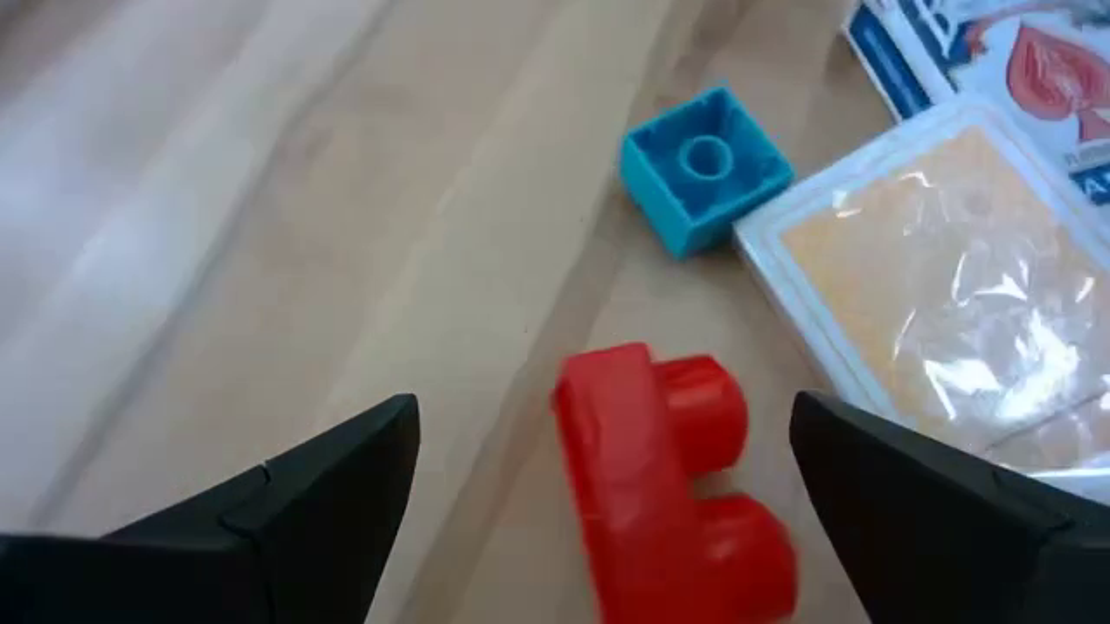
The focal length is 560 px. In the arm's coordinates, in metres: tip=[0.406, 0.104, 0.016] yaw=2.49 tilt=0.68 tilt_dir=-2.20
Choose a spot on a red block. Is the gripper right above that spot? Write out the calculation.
Red block: at (668, 477)
Where the gripper would land: (610, 418)
Gap right in the picture ≈ 0.011 m
Gap up in the picture ≈ -0.012 m
Picture right, in the arm's axes = (cos(yaw), sin(yaw)) = (cos(2.49), sin(2.49)) = (-0.795, 0.606)
Picture up, in the arm's axes = (-sin(yaw), cos(yaw)) = (-0.606, -0.795)
Move = gap right × picture right + gap up × picture up = 0.011 × (-0.795, 0.606) + (-0.012) × (-0.606, -0.795) = (-0.001, 0.016) m
Target = tip + move = (0.406, 0.104) + (-0.001, 0.016) = (0.405, 0.120) m
Distance to move = √((-0.001)² + 0.016²) = 0.016 m
Lined up (within 0.02 m)? 0.016 < 0.02, so yes
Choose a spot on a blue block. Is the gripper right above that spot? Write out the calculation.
Blue block: at (701, 169)
Where the gripper would land: (610, 418)
Gap right in the picture ≈ 0.027 m
Gap up in the picture ≈ 0.067 m
Picture right, in the arm's axes = (cos(yaw), sin(yaw)) = (cos(2.49), sin(2.49)) = (-0.795, 0.606)
Picture up, in the arm's axes = (-sin(yaw), cos(yaw)) = (-0.606, -0.795)
Move = gap right × picture right + gap up × picture up = 0.027 × (-0.795, 0.606) + 0.067 × (-0.606, -0.795) = (-0.062, -0.037) m
Target = tip + move = (0.406, 0.104) + (-0.062, -0.037) = (0.344, 0.067) m
Distance to move = √((-0.062)² + (-0.037)²) = 0.072 m
Lined up (within 0.02 m)? 0.072 ≥ 0.02, so no
